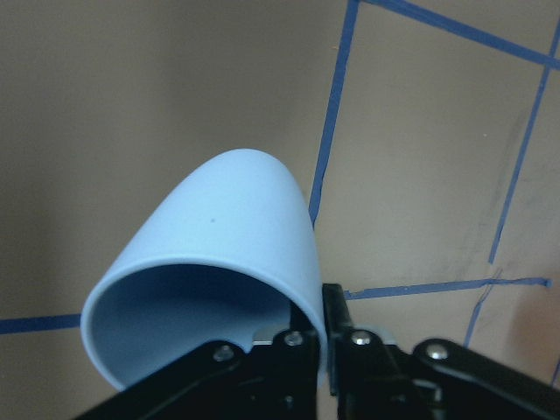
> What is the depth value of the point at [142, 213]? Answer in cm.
About 26.3 cm.
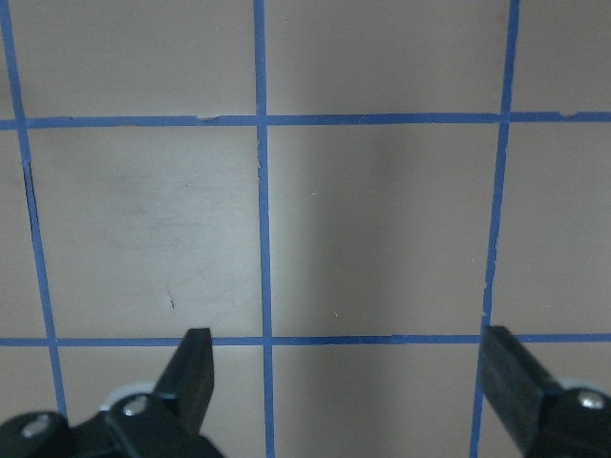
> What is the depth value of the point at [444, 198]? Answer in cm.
About 45.8 cm.
